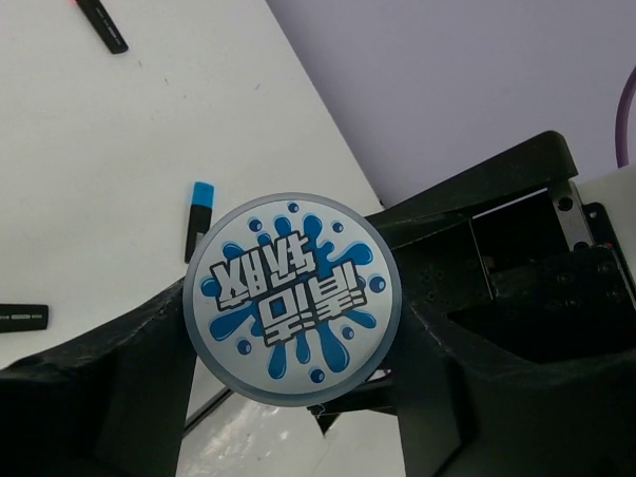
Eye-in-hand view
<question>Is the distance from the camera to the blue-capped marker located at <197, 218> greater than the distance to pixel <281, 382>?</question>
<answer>yes</answer>
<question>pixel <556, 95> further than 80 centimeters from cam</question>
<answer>no</answer>
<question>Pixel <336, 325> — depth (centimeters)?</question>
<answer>roughly 11.8 centimeters</answer>
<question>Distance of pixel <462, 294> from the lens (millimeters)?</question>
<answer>roughly 202 millimeters</answer>
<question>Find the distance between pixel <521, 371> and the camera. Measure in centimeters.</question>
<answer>roughly 6.8 centimeters</answer>
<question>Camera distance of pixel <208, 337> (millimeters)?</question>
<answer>roughly 116 millimeters</answer>
